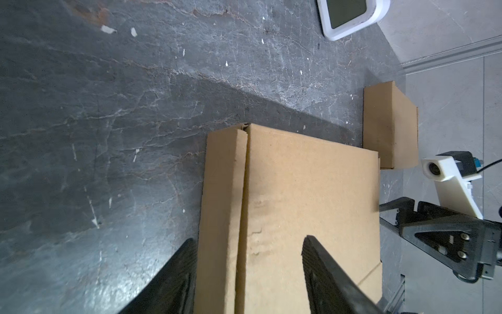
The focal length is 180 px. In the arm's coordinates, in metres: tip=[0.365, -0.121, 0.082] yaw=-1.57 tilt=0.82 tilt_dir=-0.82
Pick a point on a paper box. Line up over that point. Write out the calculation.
Paper box: pixel (299, 190)
Spot straight below the gripper: (222, 233)
Offset right in the image ≈ 0.068 m
Offset up in the image ≈ 0.020 m
Image right, in the arm's axes = (cos(yaw), sin(yaw)) = (cos(-1.57), sin(-1.57)) = (0.001, -1.000)
Image up, in the arm's axes = (-sin(yaw), cos(yaw)) = (1.000, 0.001)
Move = offset right × image right + offset up × image up = 0.068 × (0.001, -1.000) + 0.020 × (1.000, 0.001) = (0.020, -0.068) m
Target = tip + move = (0.365, -0.121) + (0.020, -0.068) = (0.385, -0.189) m
Distance to move = √(0.020² + (-0.068)²) = 0.071 m
Lined up before the move (within 0.02 m)? 0.071 ≥ 0.02, so no
